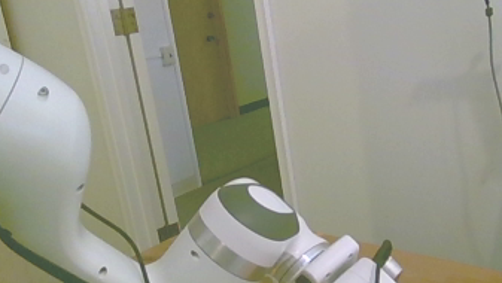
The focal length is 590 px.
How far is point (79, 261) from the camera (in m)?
0.509
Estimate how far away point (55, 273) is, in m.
0.507
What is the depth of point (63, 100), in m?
0.451
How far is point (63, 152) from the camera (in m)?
0.446
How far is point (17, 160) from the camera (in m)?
0.428
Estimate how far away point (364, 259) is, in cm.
57.3
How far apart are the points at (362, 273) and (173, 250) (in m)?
0.189
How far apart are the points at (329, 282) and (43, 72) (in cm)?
31.3
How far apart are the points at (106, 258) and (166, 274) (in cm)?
6.3
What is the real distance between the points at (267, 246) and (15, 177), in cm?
23.1
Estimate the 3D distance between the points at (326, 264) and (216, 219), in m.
0.116
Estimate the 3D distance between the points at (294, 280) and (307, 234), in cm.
6.1
